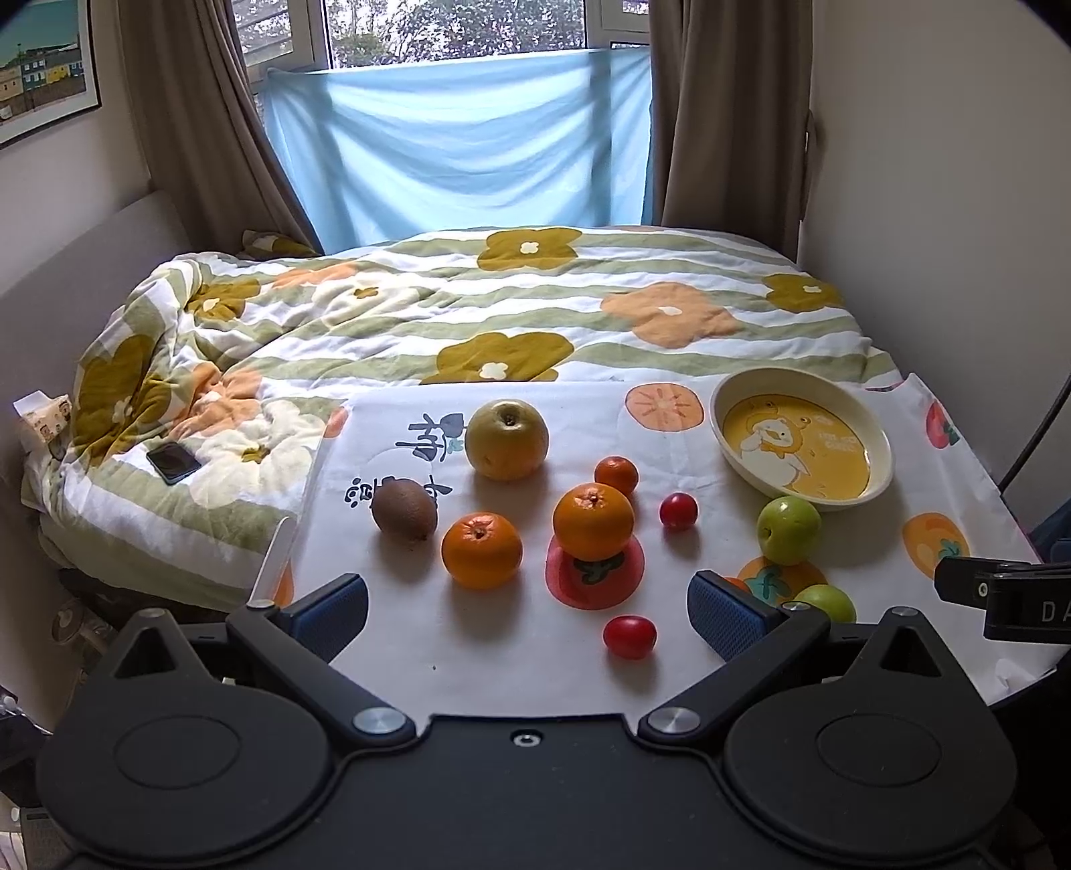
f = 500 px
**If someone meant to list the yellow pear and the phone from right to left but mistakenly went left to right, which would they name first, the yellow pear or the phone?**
The phone

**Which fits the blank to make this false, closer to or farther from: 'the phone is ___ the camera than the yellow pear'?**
Closer to

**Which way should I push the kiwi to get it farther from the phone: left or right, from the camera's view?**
Right

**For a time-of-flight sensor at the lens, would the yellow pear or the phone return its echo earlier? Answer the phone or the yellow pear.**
The yellow pear

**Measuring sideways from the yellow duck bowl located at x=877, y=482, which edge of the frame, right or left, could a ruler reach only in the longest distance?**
Left

